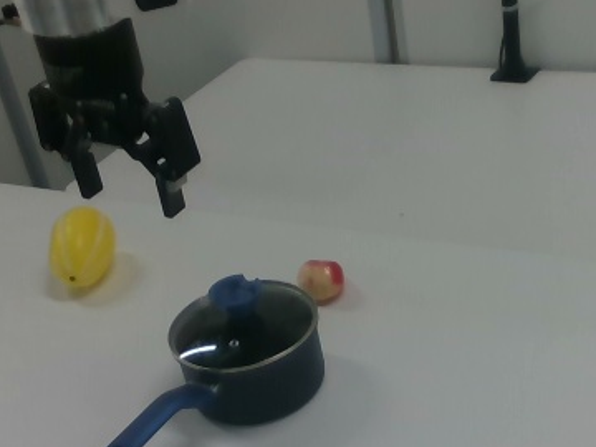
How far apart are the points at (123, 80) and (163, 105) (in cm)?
3.5
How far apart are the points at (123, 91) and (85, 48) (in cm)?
4.6
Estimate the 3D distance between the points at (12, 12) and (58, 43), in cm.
4.0
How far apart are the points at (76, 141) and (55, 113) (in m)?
0.036
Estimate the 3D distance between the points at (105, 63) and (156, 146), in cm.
8.3
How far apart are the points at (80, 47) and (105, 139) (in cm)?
9.5
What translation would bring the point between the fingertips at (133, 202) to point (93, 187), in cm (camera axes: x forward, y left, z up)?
1.5, 3.9, 1.4
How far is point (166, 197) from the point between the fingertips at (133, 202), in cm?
5.4
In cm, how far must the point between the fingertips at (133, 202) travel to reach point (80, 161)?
5.7
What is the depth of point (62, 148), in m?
0.867
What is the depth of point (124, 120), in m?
0.801
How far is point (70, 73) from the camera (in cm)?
76.3
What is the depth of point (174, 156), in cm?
79.6
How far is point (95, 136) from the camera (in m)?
0.830
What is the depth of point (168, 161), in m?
0.803
